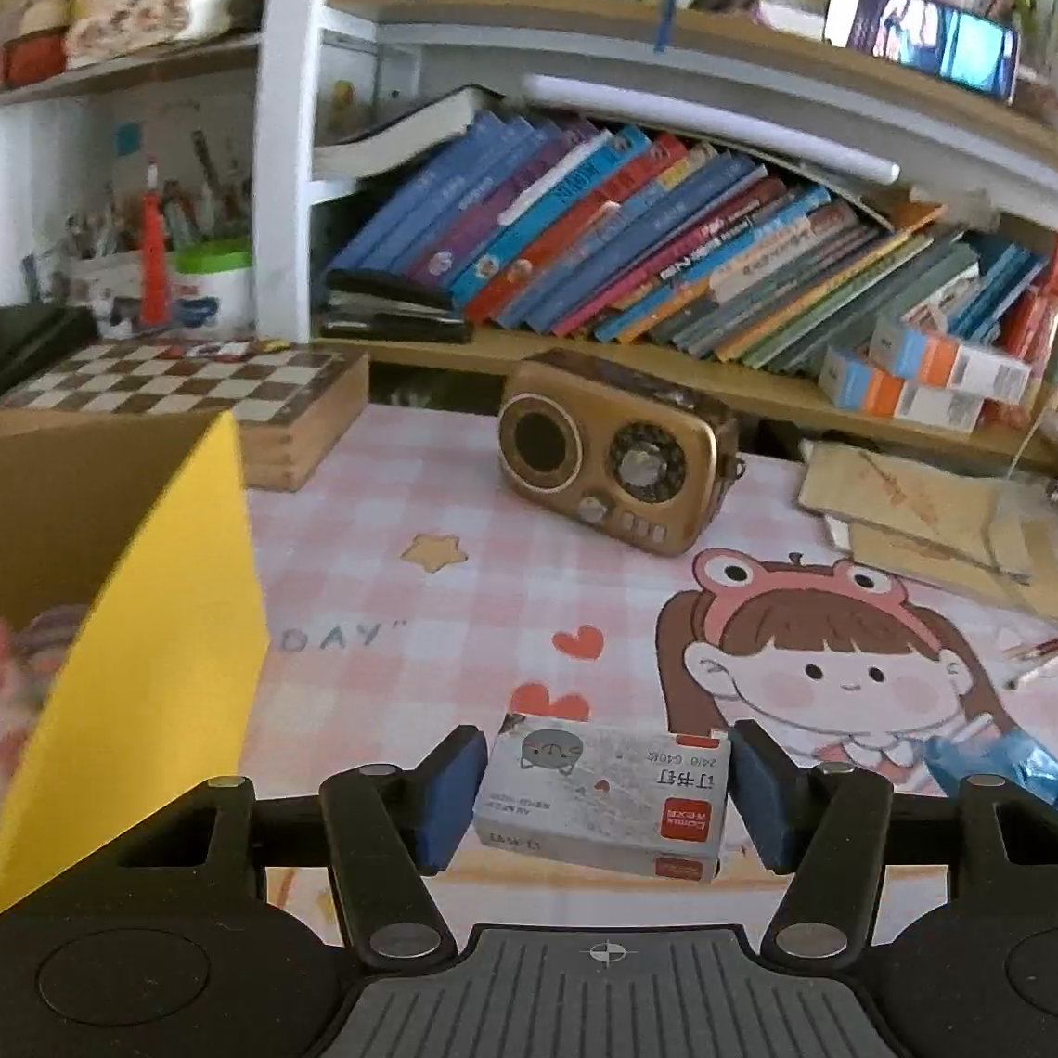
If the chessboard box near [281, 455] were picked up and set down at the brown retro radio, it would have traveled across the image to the right.
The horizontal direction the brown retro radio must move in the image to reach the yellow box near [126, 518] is left.
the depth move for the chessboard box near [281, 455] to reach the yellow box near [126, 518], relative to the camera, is closer
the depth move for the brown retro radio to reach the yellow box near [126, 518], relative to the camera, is closer
